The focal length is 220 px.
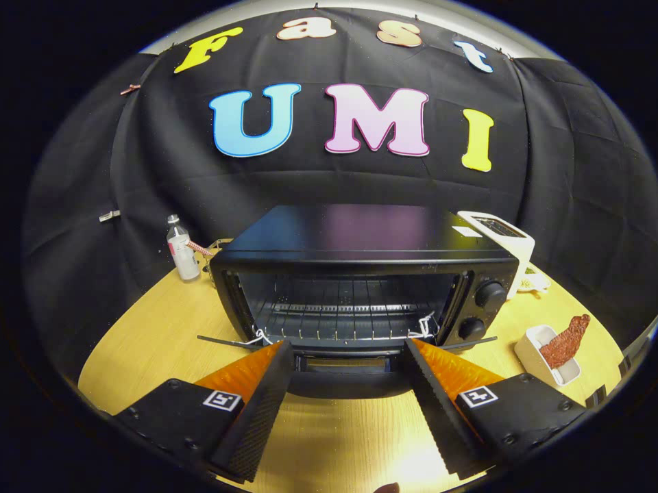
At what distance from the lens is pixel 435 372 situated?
0.09 meters

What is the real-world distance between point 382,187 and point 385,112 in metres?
0.31

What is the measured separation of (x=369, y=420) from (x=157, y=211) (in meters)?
0.94

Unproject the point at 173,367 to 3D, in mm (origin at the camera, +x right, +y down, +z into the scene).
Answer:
(-263, 221, 246)

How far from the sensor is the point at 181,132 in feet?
1.89

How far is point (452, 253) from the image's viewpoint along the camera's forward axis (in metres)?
0.19

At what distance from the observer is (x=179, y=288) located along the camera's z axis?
47.5cm

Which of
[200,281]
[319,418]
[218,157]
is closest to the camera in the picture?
[319,418]

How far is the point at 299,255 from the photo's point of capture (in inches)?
7.78

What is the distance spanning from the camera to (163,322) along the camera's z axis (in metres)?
0.35

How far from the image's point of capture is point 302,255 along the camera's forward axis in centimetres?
19.6

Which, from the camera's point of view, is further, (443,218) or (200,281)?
(200,281)

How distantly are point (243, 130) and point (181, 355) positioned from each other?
744 mm

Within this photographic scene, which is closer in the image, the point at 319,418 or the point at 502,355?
the point at 319,418

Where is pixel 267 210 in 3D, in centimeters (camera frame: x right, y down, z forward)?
(-21.3, -14.3, 74.8)

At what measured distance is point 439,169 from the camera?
70.5 cm

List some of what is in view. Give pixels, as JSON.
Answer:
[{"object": "white dish", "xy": [533, 356]}, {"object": "food", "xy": [565, 341]}, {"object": "toaster oven", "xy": [351, 274]}, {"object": "pale wood-grain worktop", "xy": [139, 342]}]

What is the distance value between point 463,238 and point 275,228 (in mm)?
228
